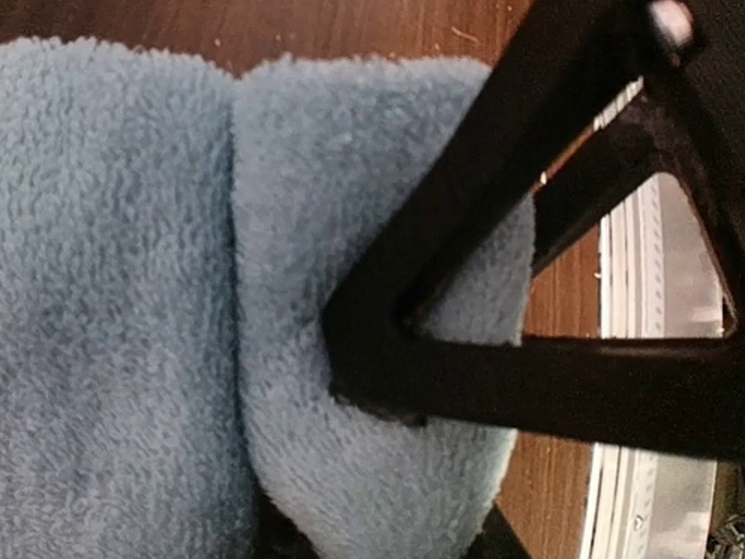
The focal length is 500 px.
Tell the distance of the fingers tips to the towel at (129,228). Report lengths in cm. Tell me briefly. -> Close to 7.2 cm.
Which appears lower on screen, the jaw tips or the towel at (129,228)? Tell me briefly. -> In the photo, the jaw tips appear lower than the towel at (129,228).
